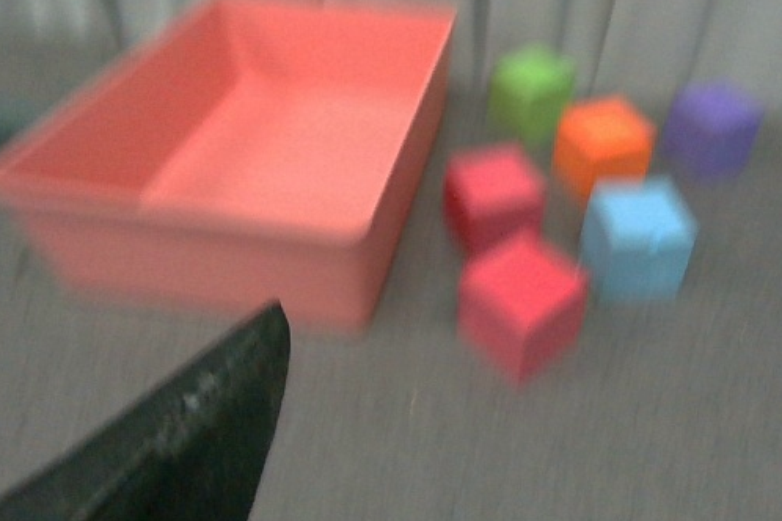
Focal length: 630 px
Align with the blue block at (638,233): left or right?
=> right
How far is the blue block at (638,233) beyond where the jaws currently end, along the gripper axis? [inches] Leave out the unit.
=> 11.2
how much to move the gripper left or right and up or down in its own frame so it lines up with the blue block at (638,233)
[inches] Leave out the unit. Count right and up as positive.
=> [3.8, -6.2]
